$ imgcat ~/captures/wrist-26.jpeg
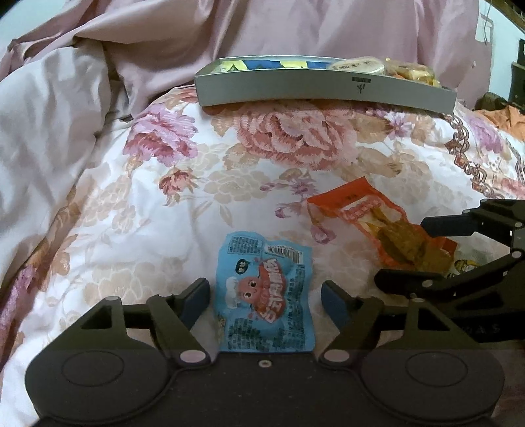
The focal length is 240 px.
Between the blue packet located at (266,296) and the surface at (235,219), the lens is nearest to the blue packet located at (266,296).
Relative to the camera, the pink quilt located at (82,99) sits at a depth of 0.218 metres.
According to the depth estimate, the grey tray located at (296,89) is 0.233 metres from the camera.
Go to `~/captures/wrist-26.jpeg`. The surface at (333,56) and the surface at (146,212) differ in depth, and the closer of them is the surface at (146,212).
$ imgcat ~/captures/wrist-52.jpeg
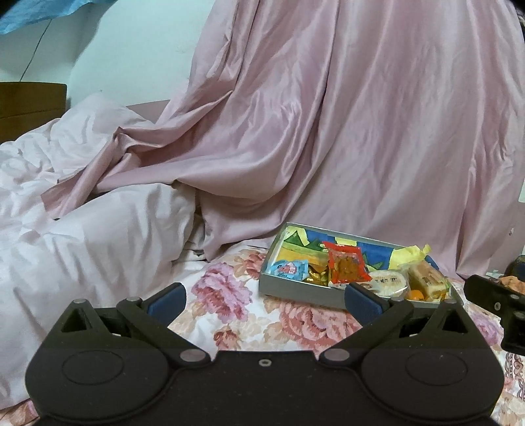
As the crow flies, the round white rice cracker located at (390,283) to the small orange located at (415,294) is 0.049 metres.
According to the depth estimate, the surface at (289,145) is 0.508 metres from the camera.
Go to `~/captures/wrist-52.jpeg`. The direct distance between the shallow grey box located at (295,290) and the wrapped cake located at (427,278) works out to 0.227 metres.
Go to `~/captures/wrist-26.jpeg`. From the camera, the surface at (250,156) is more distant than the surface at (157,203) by 0.046 metres.
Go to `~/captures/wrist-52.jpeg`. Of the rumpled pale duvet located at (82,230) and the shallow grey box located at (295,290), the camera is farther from the shallow grey box.
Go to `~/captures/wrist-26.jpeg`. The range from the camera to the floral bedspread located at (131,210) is 0.219 metres.
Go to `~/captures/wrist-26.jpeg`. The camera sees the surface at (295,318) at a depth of 0.129 metres.
